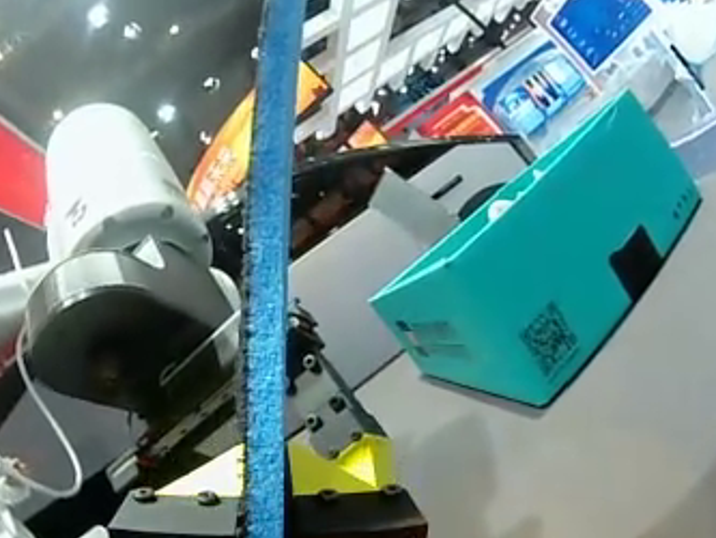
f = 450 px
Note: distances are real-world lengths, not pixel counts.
Operator: So how far is the point at (x=323, y=91) from the point at (x=530, y=194)?
Robot: 684.5 centimeters
Operator: So how far is the point at (x=170, y=82) from the point at (x=115, y=67)?
Robot: 92.5 centimeters
Operator: So how far is the point at (x=624, y=401) from the point at (x=411, y=326)?
Robot: 30.6 centimeters
Operator: 50 centimeters: is the point at (x=624, y=401) farther than that from the camera?
Robot: No
Operator: which one is more distant the point at (x=170, y=82) or the point at (x=637, y=474)
Robot: The point at (x=170, y=82)
Operator: Need depth of the point at (x=323, y=91) from the camera.
Robot: 662.7 centimeters
